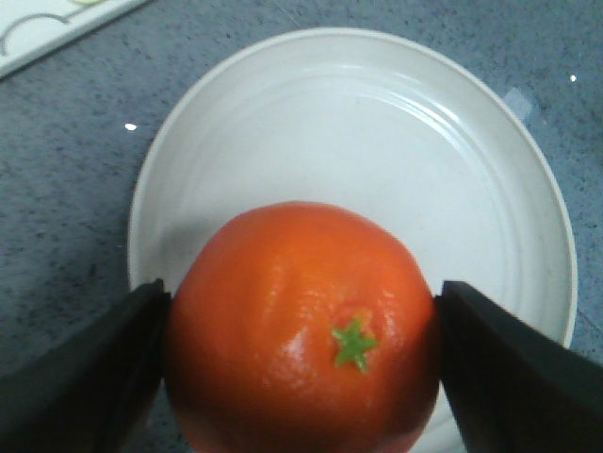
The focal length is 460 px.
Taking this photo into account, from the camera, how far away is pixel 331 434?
8.4 centimetres

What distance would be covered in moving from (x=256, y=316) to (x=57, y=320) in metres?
0.124

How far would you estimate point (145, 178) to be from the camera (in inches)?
7.06

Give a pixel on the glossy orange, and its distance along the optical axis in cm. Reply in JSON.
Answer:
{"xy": [301, 326], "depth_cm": 8.7}

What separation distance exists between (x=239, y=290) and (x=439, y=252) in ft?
0.520

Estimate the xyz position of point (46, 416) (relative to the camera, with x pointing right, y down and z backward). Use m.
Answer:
(-0.035, 0.028, -0.063)

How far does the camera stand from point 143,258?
0.190 m

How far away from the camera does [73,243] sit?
18.6cm

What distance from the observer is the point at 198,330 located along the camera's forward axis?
0.092 m

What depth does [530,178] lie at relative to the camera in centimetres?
23.3

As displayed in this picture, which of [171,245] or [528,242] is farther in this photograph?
[528,242]

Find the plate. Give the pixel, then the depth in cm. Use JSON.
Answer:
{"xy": [358, 142], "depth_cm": 23.3}

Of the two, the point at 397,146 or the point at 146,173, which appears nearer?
the point at 146,173

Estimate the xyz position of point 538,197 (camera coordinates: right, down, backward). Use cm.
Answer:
(11.7, -0.4, -23.1)

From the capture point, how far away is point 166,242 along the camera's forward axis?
0.195 m

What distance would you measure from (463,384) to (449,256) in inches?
5.49

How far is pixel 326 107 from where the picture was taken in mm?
231

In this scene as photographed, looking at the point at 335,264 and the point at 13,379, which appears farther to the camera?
the point at 335,264

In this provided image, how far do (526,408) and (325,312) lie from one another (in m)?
0.036
